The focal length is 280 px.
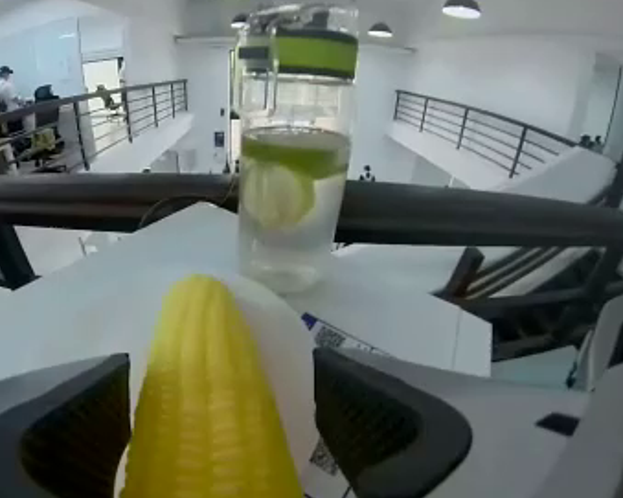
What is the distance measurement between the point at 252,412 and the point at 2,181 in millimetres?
554

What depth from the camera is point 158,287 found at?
180mm

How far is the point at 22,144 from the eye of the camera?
174.5cm

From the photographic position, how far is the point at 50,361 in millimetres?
112

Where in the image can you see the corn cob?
(217, 487)

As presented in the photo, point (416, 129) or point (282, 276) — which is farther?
point (416, 129)

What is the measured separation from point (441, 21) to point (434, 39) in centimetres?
63.9

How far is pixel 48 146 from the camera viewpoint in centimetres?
184.1

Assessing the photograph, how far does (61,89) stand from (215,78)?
11.506 feet

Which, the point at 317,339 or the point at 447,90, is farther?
the point at 447,90

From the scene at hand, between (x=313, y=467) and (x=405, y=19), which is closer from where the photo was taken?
(x=313, y=467)

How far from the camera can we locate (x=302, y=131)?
5.70 inches

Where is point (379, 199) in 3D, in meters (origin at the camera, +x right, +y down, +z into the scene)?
(0.095, -0.067, 0.391)

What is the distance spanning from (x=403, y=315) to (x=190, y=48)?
7116 millimetres

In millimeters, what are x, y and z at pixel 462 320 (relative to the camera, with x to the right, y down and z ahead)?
(119, 56, 218)

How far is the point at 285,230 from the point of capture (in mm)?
175

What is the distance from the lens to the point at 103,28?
292.1cm

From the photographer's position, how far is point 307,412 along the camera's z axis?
0.450 ft
